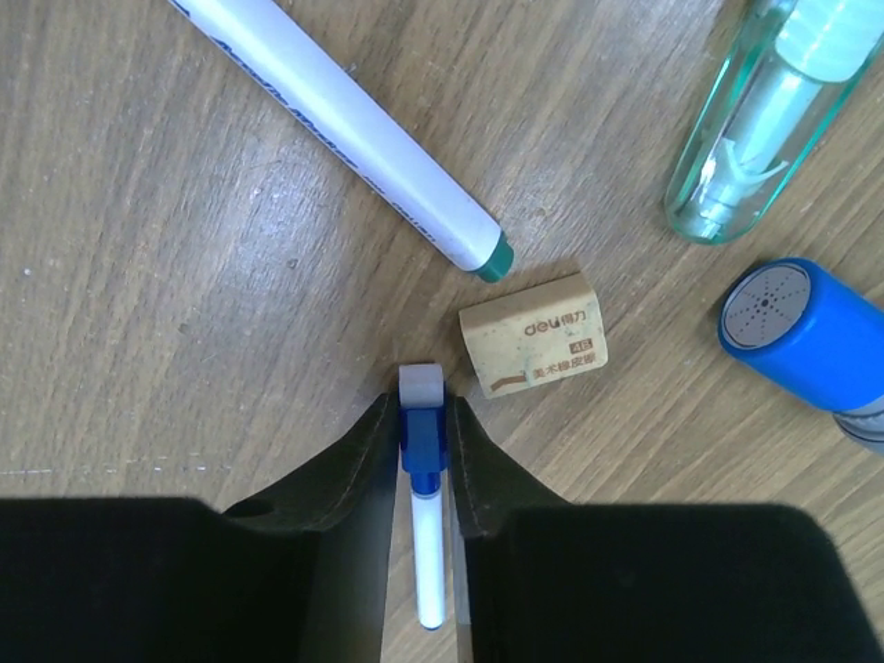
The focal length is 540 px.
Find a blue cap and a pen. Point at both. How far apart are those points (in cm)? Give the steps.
Blue cap: pixel (793, 323), depth ≈ 11.6 cm
Pen: pixel (253, 31), depth ≈ 9.7 cm
Offset in the image plane ≈ 12.2 cm
Depth offset = 11.6 - 9.7 = 1.9 cm
Straight-line distance = √(offset in the image plane² + depth offset²) = √(12.2² + 1.9²) = 12.3 cm
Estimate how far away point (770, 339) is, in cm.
12.0
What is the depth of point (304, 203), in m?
0.121
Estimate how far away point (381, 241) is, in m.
0.127
